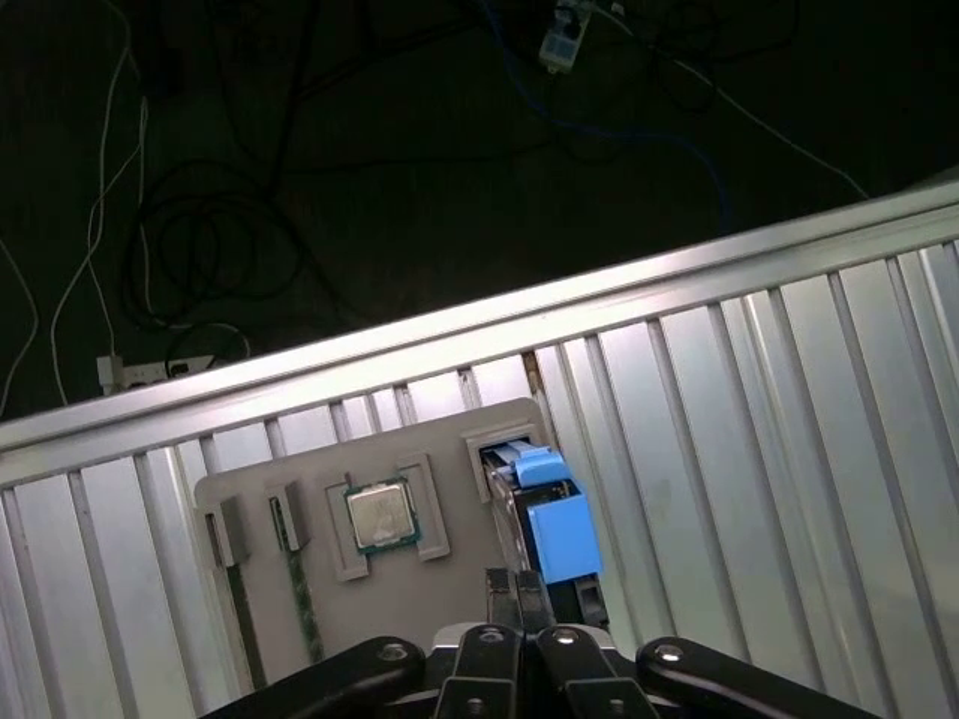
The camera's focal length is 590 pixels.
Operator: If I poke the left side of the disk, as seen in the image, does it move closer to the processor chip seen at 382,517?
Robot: no
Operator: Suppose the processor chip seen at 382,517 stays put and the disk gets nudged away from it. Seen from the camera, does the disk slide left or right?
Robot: right
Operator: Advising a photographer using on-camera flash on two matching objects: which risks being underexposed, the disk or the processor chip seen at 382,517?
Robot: the processor chip
